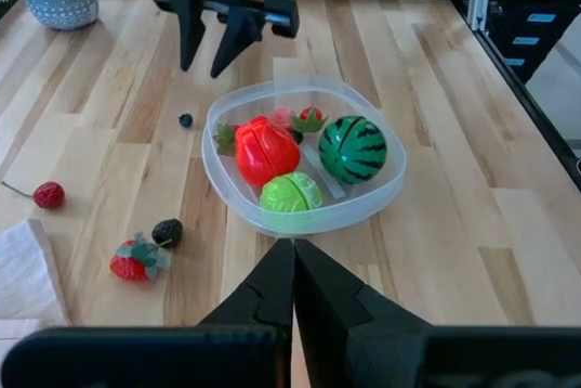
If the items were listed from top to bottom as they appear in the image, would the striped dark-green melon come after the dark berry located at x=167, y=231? no
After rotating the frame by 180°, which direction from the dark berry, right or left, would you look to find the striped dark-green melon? left
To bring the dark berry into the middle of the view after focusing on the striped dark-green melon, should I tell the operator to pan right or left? left
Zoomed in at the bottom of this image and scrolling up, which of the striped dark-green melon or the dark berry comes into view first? the dark berry
